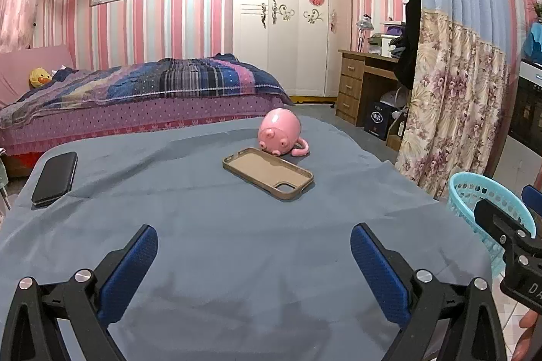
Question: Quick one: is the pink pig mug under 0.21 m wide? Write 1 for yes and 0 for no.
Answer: 1

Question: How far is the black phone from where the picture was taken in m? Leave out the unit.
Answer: 0.311

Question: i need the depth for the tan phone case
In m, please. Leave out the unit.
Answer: 0.383

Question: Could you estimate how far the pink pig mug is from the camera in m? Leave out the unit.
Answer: 0.416

